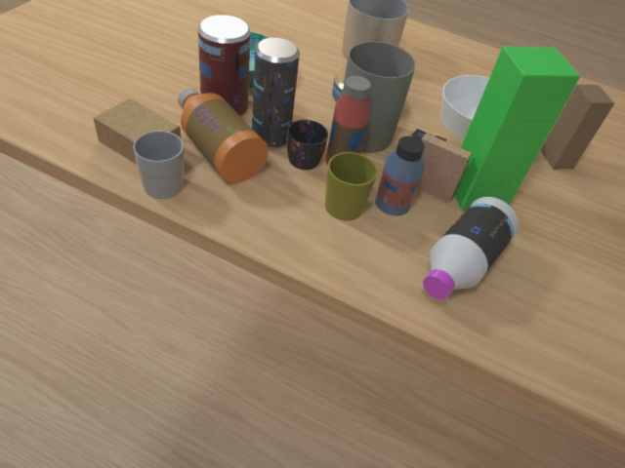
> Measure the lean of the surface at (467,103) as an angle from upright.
about 88 degrees
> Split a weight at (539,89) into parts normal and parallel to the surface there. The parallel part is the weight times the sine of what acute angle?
about 90 degrees
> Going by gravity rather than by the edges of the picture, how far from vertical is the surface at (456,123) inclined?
about 12 degrees
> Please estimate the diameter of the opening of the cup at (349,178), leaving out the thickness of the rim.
about 2 inches
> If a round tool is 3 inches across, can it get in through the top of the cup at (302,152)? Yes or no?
no
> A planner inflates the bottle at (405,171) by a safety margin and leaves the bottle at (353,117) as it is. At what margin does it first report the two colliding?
about 2 inches
